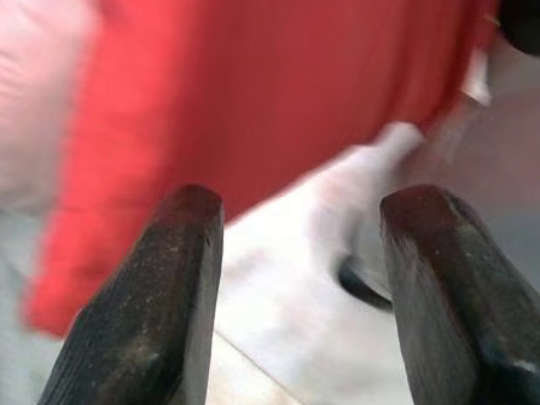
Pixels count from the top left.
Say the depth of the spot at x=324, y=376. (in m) Depth: 0.680 m.
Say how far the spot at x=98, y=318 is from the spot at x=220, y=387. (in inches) Somewhere around 27.2 in.
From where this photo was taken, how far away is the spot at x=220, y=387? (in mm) Depth: 707 mm.
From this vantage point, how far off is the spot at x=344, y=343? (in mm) I'd say 680 mm.
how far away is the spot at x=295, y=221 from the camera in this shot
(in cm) The depth is 71.0 cm.
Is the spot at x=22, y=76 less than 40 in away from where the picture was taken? Yes.
